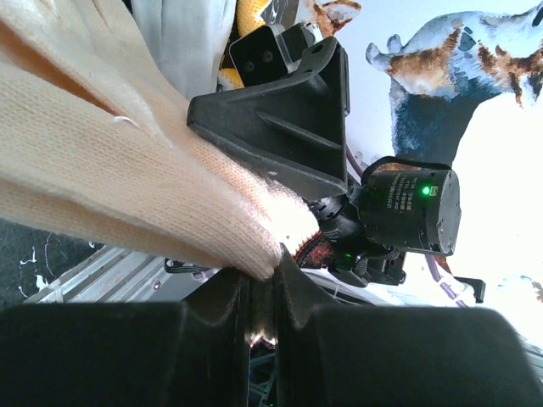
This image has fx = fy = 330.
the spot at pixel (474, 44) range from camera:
524 mm
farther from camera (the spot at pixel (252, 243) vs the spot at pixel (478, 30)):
the spot at pixel (478, 30)
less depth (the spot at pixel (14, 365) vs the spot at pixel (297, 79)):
the spot at pixel (14, 365)
